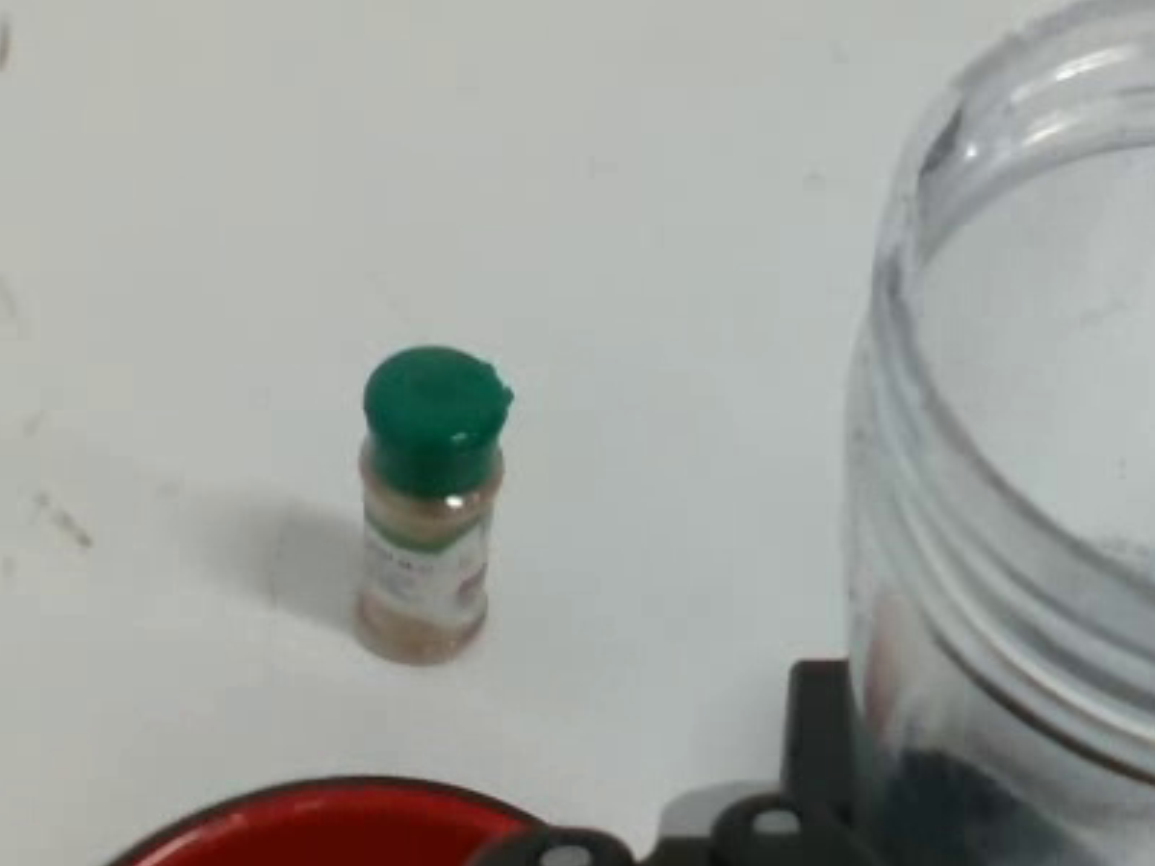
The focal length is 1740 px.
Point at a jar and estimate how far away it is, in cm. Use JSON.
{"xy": [431, 463], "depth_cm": 45.3}
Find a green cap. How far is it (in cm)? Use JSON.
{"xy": [437, 402], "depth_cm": 45.3}
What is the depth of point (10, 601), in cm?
50.9
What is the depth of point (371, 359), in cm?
59.1
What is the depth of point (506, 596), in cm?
54.5
